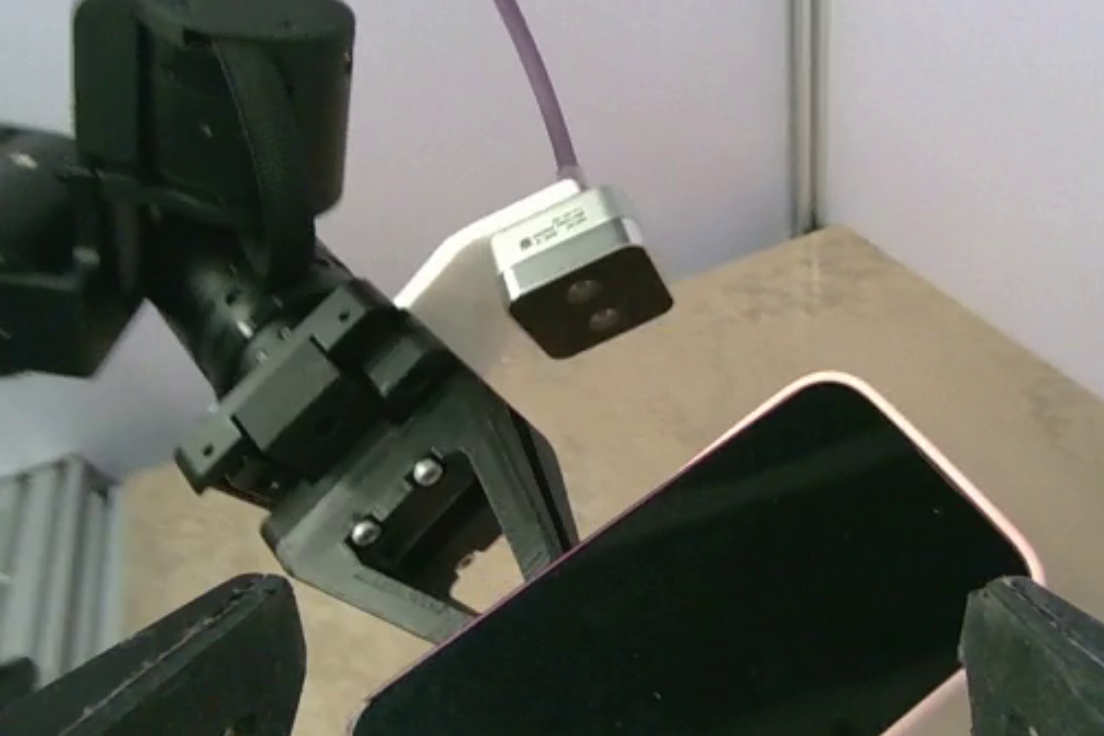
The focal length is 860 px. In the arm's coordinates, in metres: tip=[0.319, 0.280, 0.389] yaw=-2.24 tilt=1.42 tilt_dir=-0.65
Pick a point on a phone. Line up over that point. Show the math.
Phone: at (664, 699)
Where the gripper would land: below the image
Gap right in the image ≈ -0.003 m
Gap up in the image ≈ 0.044 m
Image right, in the arm's axes = (cos(yaw), sin(yaw)) = (cos(-2.24), sin(-2.24)) = (-0.620, -0.784)
Image up, in the arm's axes = (-sin(yaw), cos(yaw)) = (0.784, -0.620)
Move = gap right · image right + gap up · image up = -0.003 · (-0.620, -0.784) + 0.044 · (0.784, -0.620) = (0.036, -0.025) m
Goal = tip + move = (0.319, 0.280) + (0.036, -0.025) = (0.355, 0.255) m
Length of the move = √(0.036² + (-0.025)²) = 0.044 m
Already lined up (within 0.02 m)? 0.044 ≥ 0.02, so no
